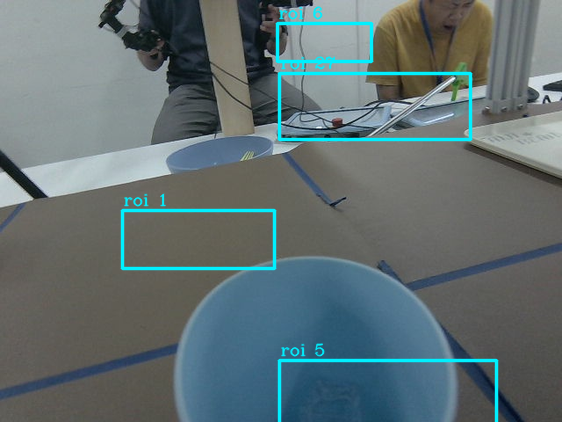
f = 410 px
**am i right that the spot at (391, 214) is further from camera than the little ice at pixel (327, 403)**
yes

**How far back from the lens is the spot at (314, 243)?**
about 392 mm

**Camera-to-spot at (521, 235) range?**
about 358 mm

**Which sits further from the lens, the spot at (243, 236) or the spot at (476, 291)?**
the spot at (243, 236)

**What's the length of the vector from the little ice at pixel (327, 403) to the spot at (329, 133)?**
about 874 mm

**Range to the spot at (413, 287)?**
about 312 mm

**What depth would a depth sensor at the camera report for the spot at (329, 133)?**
about 1023 mm

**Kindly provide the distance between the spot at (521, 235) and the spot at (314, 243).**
about 182 mm

